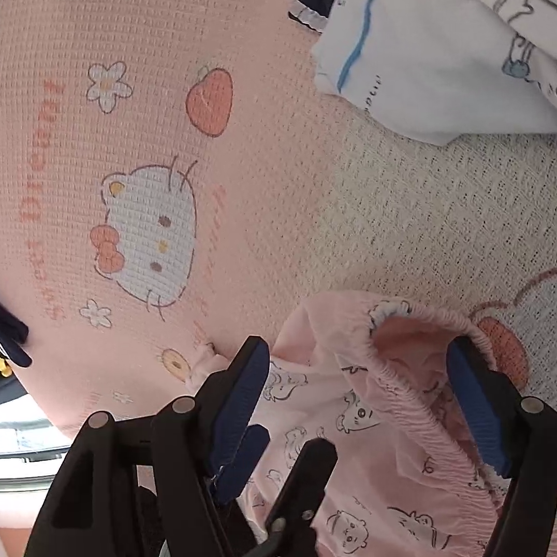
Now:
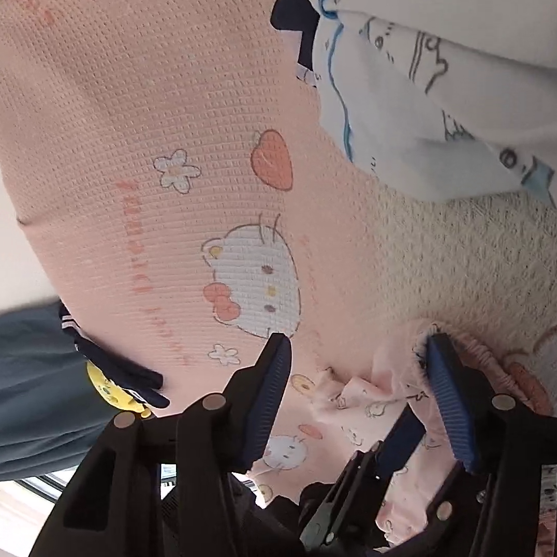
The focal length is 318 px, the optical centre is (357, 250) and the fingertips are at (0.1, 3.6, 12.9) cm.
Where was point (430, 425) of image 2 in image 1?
[369, 404]
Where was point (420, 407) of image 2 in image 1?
[356, 383]
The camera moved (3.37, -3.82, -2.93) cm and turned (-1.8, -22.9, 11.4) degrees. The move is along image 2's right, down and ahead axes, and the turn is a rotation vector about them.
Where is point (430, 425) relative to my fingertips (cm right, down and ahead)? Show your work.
Same point in image 1: (369, 404)
Lens distortion: significant, but it mostly cancels in the depth
With the camera's turn undone = (369, 404) rotated by (1.8, 22.9, -11.4) degrees = (538, 390)
Parallax in x = 538 − 430 = 108 px
Pixels from centre = 538 − 357 = 181 px
Depth = (focal length × move right − pixels from centre × move ahead) / parallax = (318 × 3.37 − 181 × (-2.93)) / 108 = (1071.66 − (-530.33)) / 108 = 1601.99 / 108 = 14.8 cm
Right of the camera ≈ 3.9 cm
Down from the camera ≈ 9.4 cm
Offset = (right, down, depth) − fingertips = (3.9, 9.4, 14.8) − (0.1, 3.6, 12.9) = (3.8, 5.8, 1.9) cm
Would closing now pinch that exact spot? no
